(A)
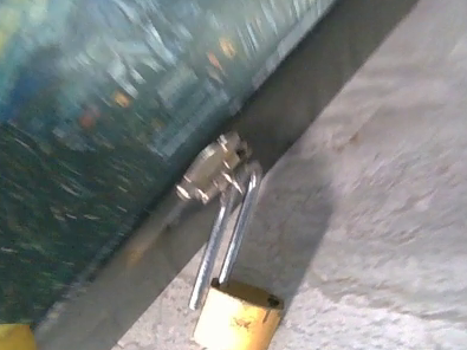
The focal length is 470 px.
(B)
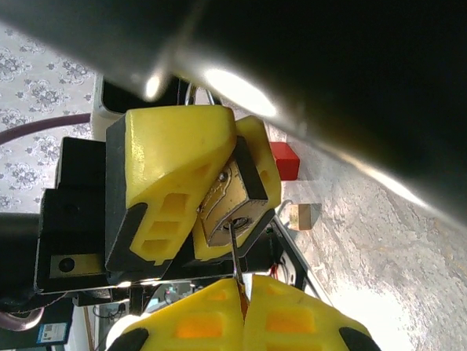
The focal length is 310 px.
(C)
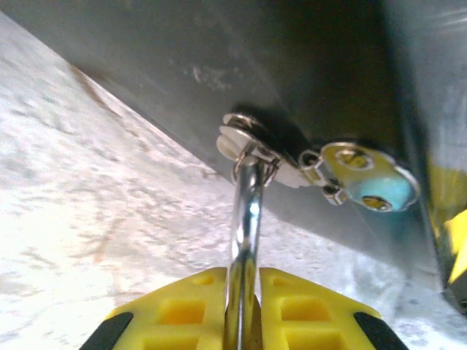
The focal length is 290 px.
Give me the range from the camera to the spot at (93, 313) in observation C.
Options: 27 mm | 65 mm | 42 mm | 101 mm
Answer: 101 mm
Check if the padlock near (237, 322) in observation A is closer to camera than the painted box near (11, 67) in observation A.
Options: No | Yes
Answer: No
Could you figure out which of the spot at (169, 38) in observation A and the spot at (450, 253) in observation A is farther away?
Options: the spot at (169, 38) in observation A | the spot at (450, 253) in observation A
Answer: the spot at (450, 253) in observation A
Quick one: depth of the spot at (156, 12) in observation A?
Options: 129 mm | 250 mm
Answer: 129 mm
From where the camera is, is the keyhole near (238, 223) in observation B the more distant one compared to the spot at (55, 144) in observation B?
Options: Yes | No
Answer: No
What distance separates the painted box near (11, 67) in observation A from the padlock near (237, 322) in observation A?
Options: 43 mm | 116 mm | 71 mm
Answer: 116 mm
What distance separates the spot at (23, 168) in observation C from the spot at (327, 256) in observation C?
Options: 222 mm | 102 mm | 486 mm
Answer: 222 mm
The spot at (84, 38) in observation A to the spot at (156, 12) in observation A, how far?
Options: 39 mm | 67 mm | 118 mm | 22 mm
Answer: 22 mm
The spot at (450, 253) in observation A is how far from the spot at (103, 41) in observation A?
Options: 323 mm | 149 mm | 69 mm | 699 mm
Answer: 149 mm
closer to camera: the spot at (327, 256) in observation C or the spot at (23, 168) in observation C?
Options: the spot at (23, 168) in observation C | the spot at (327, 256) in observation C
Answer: the spot at (23, 168) in observation C
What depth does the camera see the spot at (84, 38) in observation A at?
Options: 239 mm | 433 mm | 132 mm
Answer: 132 mm
